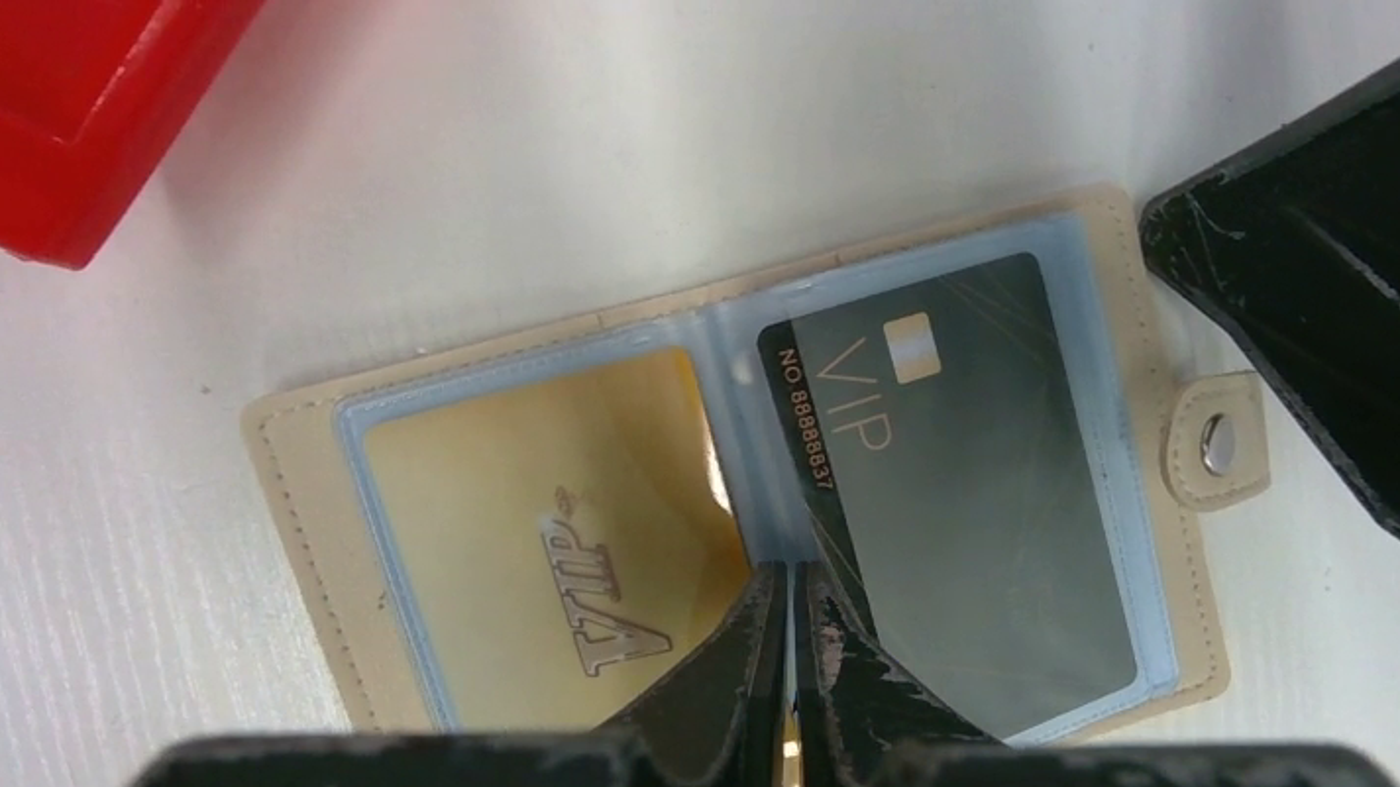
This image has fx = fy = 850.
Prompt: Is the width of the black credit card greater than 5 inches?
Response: no

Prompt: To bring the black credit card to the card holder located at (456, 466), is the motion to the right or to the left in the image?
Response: left

